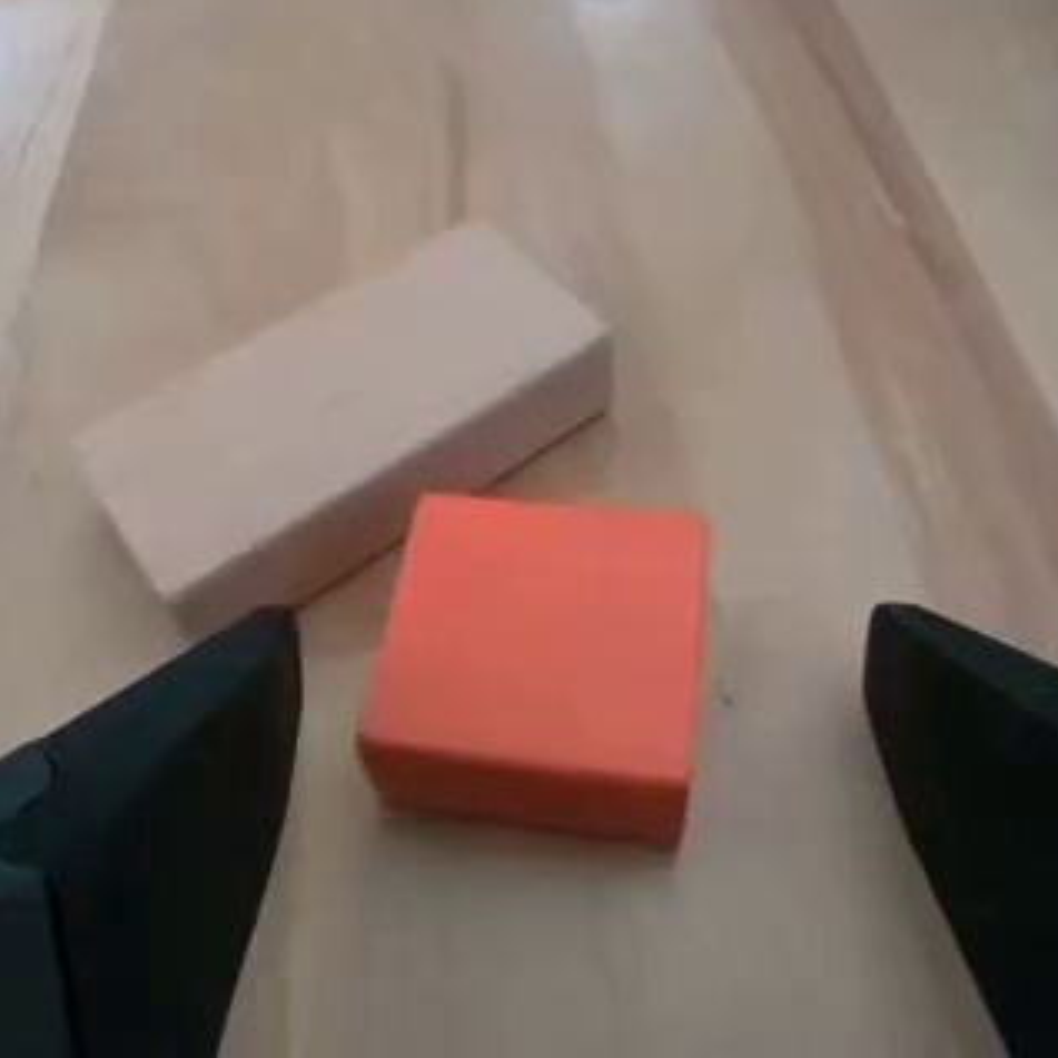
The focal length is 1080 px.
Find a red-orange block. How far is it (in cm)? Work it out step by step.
Pixel: (532, 692)
Opposite edges: (515, 821), (560, 504)
Apparent size = √((560 − 515)² + (821 − 504)²) = 320 px
True size ≈ 3.2 cm
Depth = focal length × true size / apparent size = 1080 × 3.2 / 320 = 10.8 cm
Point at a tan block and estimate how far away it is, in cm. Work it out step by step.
Pixel: (392, 395)
Opposite edges: (130, 550), (572, 301)
Apparent size = √((572 − 130)² + (550 − 301)²) = 507 px
True size ≈ 6.1 cm
Depth = focal length × true size / apparent size = 1080 × 6.1 / 507 = 13.0 cm
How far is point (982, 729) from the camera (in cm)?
8.4
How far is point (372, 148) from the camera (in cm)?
18.5
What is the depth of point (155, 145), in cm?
19.2
